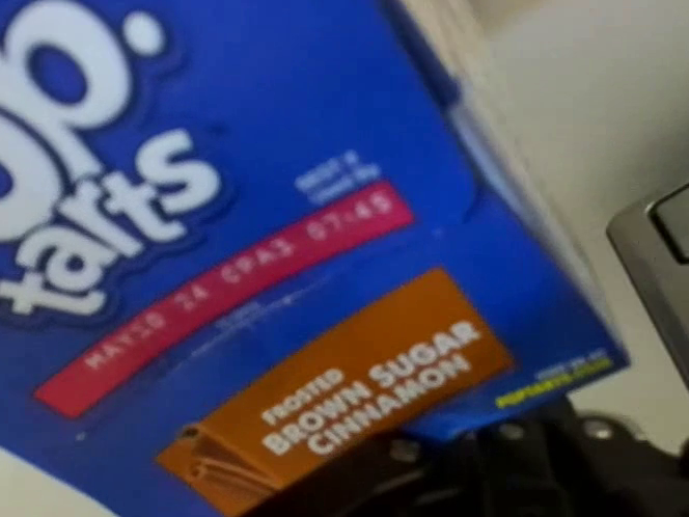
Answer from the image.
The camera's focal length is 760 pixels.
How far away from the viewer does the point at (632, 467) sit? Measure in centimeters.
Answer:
Approximately 11.1 centimeters.
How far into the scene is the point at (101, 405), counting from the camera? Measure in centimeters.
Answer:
Its depth is about 11.5 centimeters.
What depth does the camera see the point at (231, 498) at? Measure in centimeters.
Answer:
It's 12.9 centimeters away.
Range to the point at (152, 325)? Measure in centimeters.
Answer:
Roughly 10.8 centimeters from the viewpoint.
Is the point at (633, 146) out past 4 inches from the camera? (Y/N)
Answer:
Y
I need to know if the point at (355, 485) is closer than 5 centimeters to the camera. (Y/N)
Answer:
N
